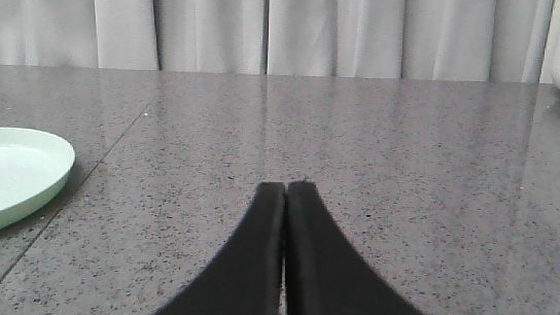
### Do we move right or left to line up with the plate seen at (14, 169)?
Left.

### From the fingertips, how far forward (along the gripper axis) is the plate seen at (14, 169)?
~29 centimetres.

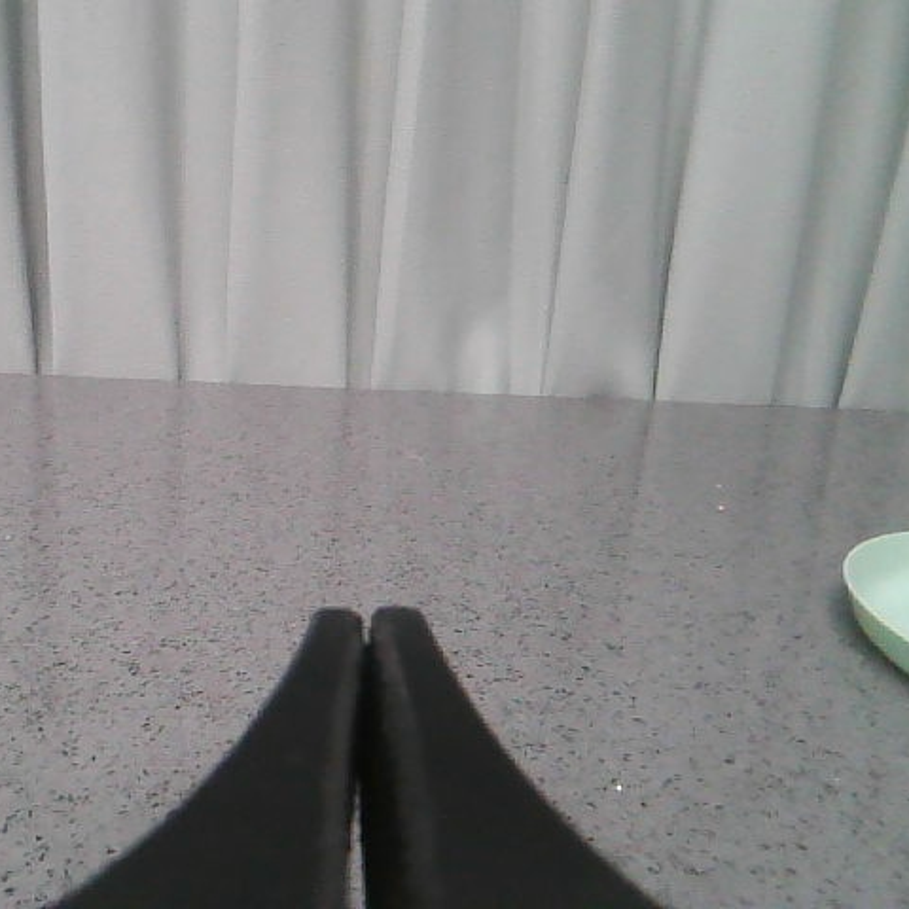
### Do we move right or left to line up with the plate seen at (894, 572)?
Right.

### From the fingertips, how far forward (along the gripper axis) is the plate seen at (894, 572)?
~29 centimetres.

